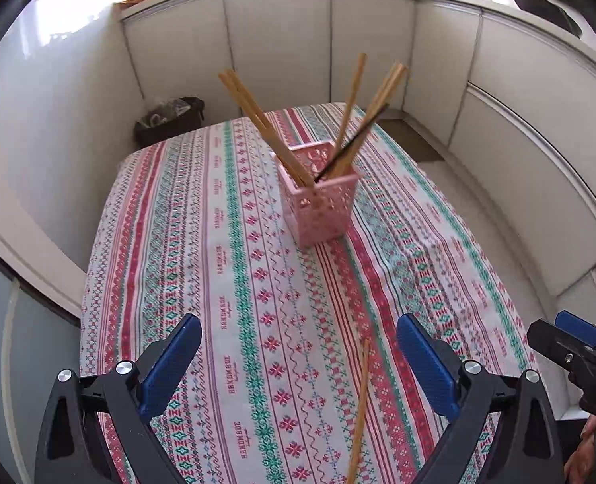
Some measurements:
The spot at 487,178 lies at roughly 66.8 cm from the camera.
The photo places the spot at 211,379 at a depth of 21.1 cm.
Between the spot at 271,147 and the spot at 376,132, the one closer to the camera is the spot at 271,147.
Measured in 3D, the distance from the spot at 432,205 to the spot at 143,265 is 43.8 cm.
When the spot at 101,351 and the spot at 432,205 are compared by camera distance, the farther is the spot at 432,205.
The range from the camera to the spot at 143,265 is 29.4 cm.
